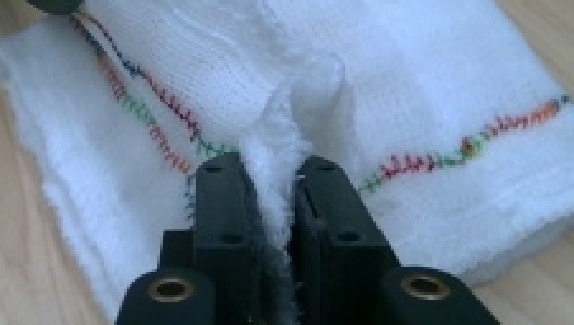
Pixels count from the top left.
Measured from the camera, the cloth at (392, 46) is 14.6 centimetres away.
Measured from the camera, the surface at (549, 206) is 13.6 centimetres away.
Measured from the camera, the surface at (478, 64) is 14.9 centimetres away.
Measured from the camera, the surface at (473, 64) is 14.8 centimetres away.
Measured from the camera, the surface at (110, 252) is 12.4 centimetres away.
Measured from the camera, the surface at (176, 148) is 11.3 centimetres away.
